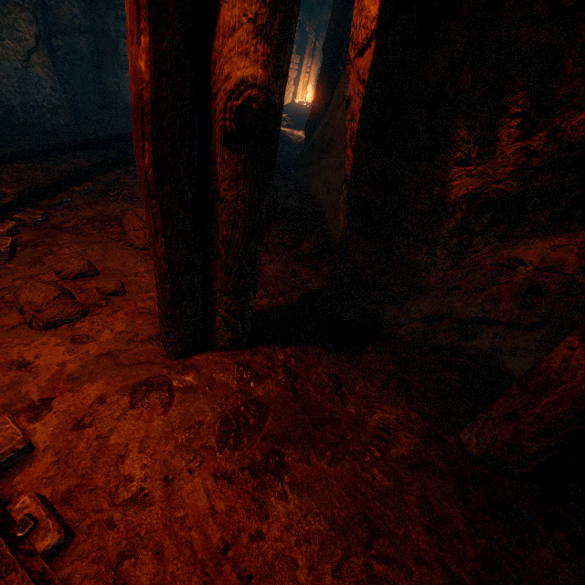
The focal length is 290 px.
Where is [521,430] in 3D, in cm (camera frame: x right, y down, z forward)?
(109, 66, 139)

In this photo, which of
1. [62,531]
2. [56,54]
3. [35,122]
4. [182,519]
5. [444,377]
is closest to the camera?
[62,531]

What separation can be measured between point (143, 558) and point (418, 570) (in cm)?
107

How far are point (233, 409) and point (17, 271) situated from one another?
1954mm

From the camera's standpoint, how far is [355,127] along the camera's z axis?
1807 millimetres

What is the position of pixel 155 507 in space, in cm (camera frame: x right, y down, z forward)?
(-56, 88, 120)

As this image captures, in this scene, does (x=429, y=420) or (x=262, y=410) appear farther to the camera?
(x=429, y=420)

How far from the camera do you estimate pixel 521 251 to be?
189 cm

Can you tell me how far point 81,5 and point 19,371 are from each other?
6999mm

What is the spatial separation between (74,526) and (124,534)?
19 centimetres

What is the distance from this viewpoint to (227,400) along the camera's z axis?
158cm

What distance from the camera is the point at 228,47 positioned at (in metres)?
0.90

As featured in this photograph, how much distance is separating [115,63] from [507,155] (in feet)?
23.4

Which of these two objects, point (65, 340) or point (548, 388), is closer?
point (548, 388)

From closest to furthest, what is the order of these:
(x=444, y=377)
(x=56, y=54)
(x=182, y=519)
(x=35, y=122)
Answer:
(x=182, y=519)
(x=444, y=377)
(x=35, y=122)
(x=56, y=54)

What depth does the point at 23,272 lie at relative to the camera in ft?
7.00

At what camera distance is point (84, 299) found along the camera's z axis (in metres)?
2.08

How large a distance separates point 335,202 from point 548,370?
2721 mm

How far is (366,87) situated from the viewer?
164cm

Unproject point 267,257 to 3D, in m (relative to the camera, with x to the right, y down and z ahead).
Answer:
(-0.25, -0.36, 2.95)

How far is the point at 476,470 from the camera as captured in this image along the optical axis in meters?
1.59

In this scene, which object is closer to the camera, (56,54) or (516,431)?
(516,431)

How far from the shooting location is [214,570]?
44.2 inches
